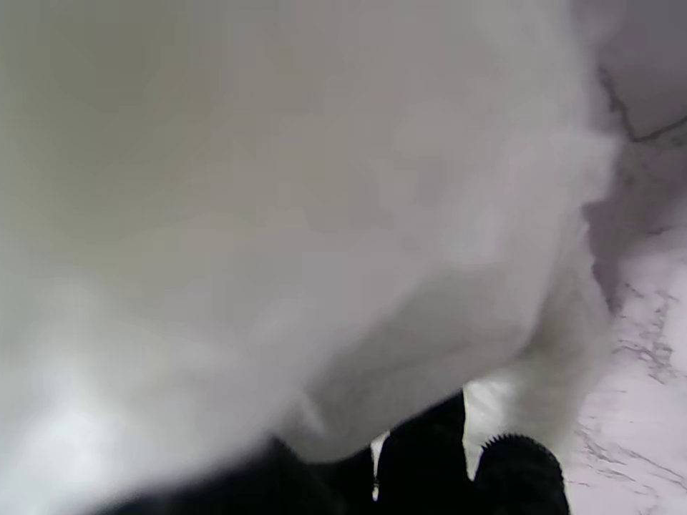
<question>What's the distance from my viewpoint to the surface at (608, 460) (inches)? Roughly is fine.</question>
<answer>The camera is 9 in from the surface at (608, 460).</answer>
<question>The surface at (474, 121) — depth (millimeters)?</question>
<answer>I'd say 109 mm.</answer>
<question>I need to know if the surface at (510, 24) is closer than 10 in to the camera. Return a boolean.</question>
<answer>true</answer>
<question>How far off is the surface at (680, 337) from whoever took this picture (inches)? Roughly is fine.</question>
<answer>Around 6 in.</answer>
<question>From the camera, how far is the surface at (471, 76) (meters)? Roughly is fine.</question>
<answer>It's roughly 0.10 m from the lens.</answer>
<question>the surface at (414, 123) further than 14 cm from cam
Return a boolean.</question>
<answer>false</answer>
